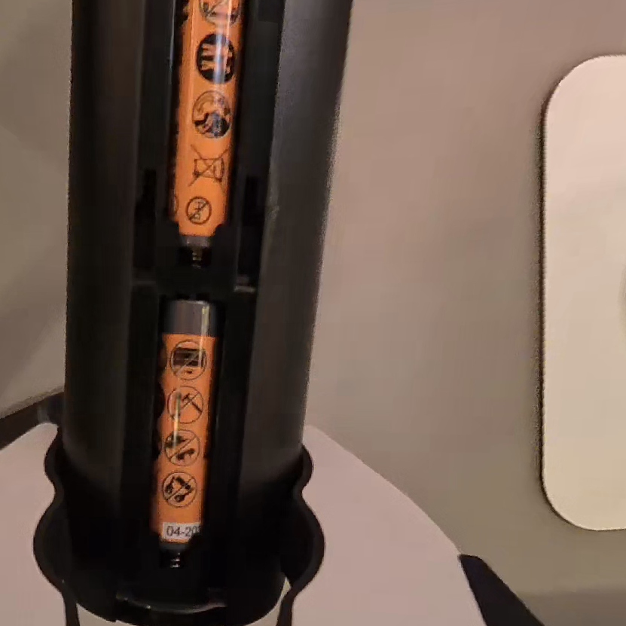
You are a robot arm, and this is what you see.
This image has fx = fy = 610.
In the real scene, point (609, 260) and point (290, 572) are separated by 29 cm, point to point.
From the viewpoint of this photo, point (517, 459) is 33 cm away.
Of point (609, 260) and point (290, 572), the shallower in depth is point (290, 572).
